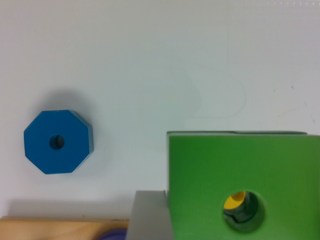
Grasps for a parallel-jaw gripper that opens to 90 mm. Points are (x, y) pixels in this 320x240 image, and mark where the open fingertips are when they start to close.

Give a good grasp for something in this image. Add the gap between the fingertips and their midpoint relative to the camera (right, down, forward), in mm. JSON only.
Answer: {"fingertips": [[51, 103], [72, 177]], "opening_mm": 90, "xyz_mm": [-116, 25, 361]}

